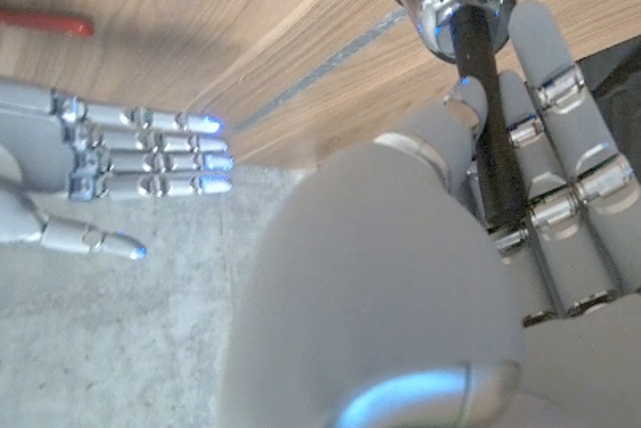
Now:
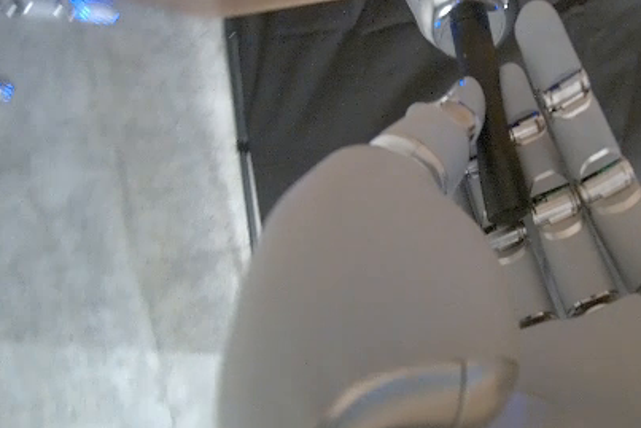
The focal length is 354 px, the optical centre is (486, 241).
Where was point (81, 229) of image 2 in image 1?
[198, 355]
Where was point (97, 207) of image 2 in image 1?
[212, 334]
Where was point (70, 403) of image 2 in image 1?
out of view
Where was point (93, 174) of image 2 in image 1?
[212, 305]
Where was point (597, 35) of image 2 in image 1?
out of view
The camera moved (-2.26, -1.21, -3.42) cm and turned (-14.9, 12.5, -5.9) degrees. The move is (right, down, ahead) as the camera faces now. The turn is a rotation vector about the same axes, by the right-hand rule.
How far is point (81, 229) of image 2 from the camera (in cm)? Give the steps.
Same point in image 1: (198, 355)
Lens distortion: small, but non-square pixels can throw off triangulation
Depth ~ 66.8 cm
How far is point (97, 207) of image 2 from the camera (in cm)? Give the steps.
Same point in image 1: (212, 334)
Lens distortion: small, but non-square pixels can throw off triangulation
Depth ~ 68.3 cm
